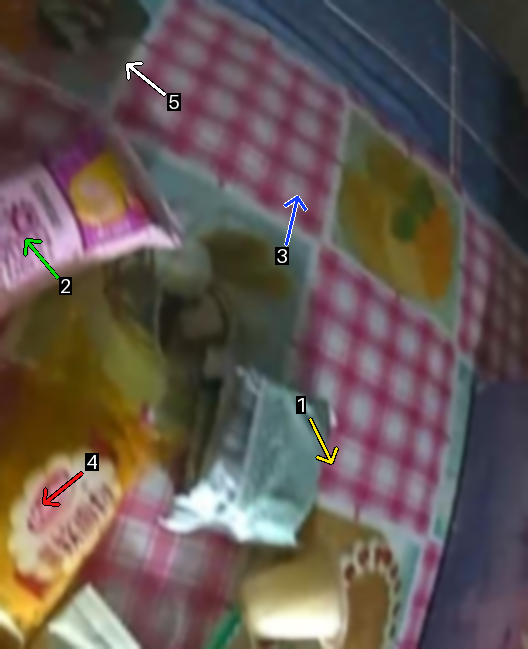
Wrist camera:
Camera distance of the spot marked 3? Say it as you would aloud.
Twelve inches.
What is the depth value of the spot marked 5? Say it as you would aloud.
Ten inches.
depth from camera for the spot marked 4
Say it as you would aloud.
Six inches.
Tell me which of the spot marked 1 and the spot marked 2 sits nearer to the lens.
The spot marked 2.
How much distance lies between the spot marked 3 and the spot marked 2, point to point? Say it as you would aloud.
Six inches.
